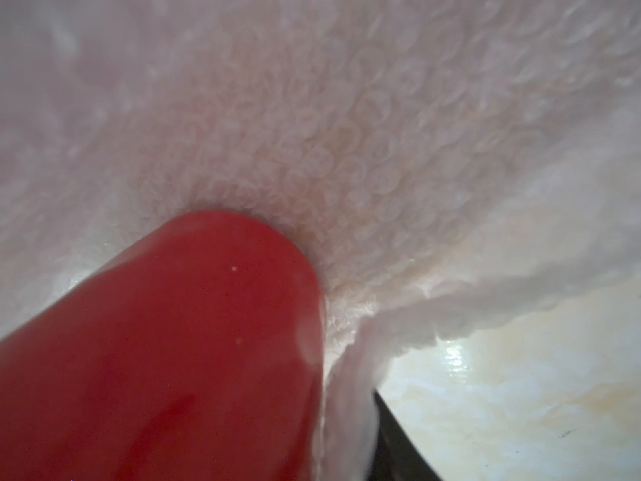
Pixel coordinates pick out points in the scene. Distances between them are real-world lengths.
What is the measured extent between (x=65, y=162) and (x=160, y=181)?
4.4cm

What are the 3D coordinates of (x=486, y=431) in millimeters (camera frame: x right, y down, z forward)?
(84, 91, 149)

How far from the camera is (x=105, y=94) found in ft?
0.293

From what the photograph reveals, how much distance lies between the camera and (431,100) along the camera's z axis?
0.267 feet

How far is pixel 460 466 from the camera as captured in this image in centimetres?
16.6

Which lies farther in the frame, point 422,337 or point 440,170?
point 422,337

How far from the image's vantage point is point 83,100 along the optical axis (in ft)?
0.299

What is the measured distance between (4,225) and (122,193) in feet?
0.260

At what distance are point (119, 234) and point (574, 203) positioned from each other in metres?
0.174

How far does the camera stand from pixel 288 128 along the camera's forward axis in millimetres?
89

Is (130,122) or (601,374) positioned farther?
(601,374)

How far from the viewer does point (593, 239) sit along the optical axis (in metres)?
0.096

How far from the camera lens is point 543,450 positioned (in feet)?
0.490

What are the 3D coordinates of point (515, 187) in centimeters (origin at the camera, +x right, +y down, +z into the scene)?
(6.1, -1.6, 9.0)

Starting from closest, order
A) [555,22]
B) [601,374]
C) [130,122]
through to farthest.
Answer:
[555,22], [130,122], [601,374]

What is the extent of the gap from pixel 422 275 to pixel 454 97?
59mm

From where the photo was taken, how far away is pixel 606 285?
103mm
